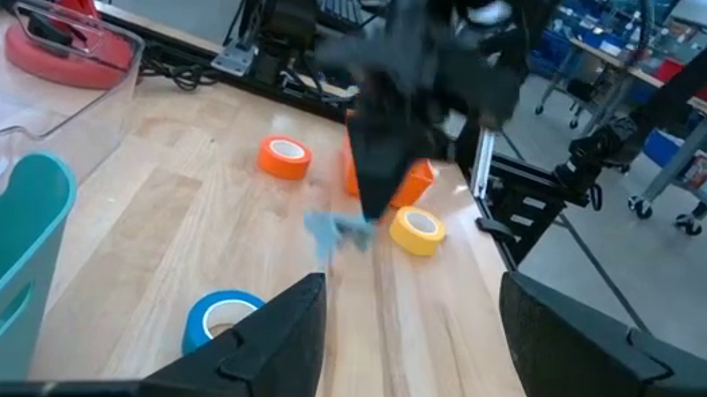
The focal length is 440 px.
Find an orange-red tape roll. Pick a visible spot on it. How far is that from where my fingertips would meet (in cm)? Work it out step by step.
Where the fingertips would meet: pixel (412, 287), depth ≈ 11.0 cm
Orange-red tape roll: pixel (282, 154), depth ≈ 50.9 cm
Ahead = object depth − fingertip depth = 50.9 − 11.0 = 39.9 cm
Right of the fingertips ≈ -11.4 cm
Down from the fingertips ≈ -8.4 cm
Distance = √(ahead² + right² + down²) = √(39.9² + (-11.4)² + (-8.4)²) = 42.3 cm
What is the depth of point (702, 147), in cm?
344.6
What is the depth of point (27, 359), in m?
0.23
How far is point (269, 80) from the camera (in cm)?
69.2
